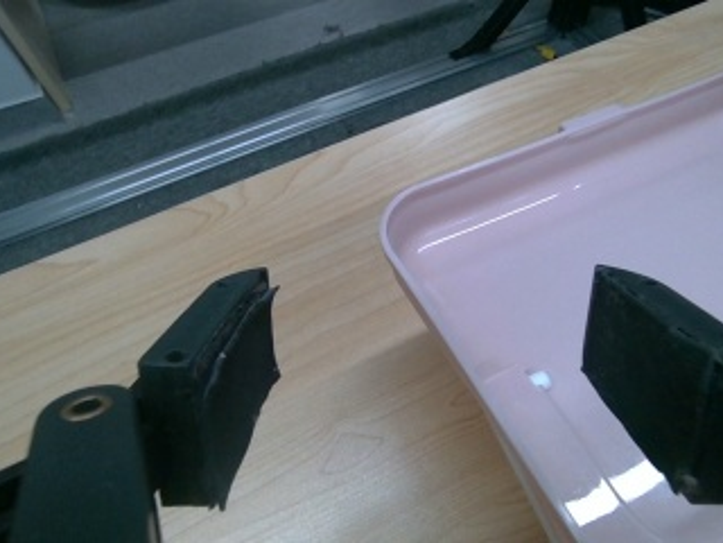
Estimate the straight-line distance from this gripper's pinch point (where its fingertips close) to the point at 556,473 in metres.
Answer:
0.066

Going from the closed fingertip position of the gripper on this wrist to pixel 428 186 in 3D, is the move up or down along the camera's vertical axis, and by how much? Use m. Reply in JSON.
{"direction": "up", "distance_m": 0.039}

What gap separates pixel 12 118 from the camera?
1238mm

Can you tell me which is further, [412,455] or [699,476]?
[412,455]

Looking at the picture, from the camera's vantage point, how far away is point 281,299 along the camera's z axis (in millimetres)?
276

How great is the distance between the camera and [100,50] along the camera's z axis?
1.379m

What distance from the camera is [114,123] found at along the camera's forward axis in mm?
1218

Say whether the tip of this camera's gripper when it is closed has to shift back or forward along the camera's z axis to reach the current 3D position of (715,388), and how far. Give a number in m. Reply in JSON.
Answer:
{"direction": "back", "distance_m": 0.049}

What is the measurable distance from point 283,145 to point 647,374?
1159 mm

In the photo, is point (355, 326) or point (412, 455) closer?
point (412, 455)

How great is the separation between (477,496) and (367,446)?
0.180ft

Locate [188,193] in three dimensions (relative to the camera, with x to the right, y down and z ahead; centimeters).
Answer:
(-38.4, -17.4, 110.9)

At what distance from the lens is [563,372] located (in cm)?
15.9

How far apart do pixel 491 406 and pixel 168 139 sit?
121.0cm

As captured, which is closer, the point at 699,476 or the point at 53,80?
the point at 699,476

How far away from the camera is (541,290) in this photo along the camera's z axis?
178 millimetres

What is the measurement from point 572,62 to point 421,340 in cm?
26.7

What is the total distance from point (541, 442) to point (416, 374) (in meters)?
0.114

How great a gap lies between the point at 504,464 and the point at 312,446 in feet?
0.296

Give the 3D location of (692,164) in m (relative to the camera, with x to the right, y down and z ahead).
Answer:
(0.145, -0.047, 0.208)

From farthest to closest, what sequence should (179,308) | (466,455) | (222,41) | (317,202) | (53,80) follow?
(222,41) → (53,80) → (317,202) → (179,308) → (466,455)

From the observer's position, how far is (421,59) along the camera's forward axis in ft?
4.233

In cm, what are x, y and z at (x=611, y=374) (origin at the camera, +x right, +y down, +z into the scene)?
(4.6, 1.9, 8.9)

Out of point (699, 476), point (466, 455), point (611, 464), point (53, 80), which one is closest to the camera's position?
point (699, 476)

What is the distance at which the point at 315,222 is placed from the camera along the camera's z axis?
30.4cm

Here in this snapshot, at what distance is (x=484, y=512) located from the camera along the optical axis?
215mm

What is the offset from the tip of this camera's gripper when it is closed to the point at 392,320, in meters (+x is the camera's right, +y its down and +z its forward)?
(0.003, 0.019, 0.154)
